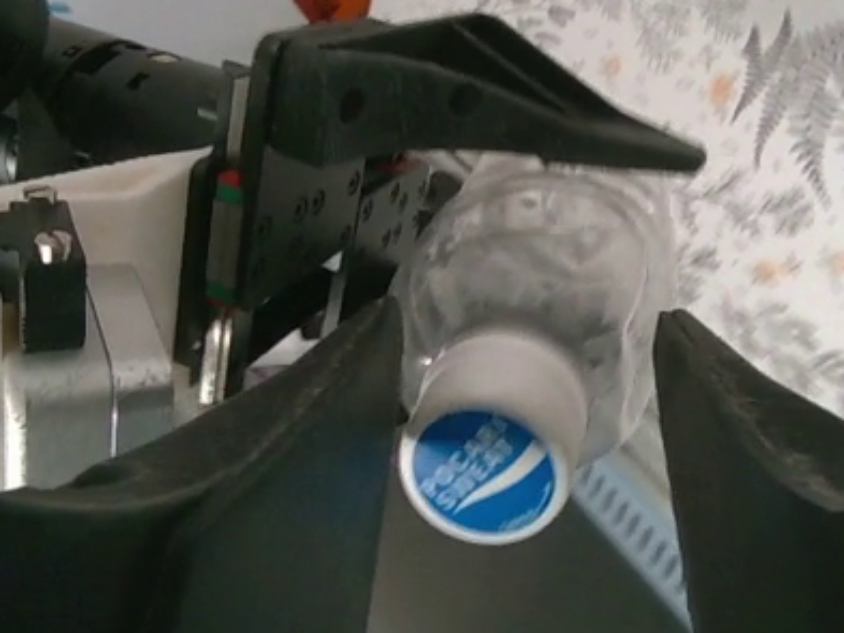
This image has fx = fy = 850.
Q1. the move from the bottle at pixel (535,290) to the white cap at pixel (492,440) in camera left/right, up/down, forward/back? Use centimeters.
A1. 0.7 centimeters to the left / 2.1 centimeters down / 3.4 centimeters back.

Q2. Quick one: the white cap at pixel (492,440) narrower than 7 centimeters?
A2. Yes.

